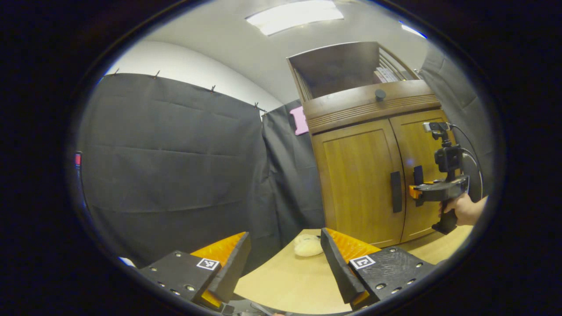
Give me the depth of the spot at pixel (259,192). -> The depth is 129.0 centimetres.
The spot at pixel (238,226): more than 50 centimetres from the lens or not? Reply YES or NO. -> YES.
Is it the case that the spot at pixel (183,156) is closer to the camera than the spot at pixel (206,91)? Reply YES or NO. -> YES.
The spot at pixel (282,184) and the spot at pixel (359,159): which one is nearer to the camera? -> The spot at pixel (359,159) is nearer the lens.
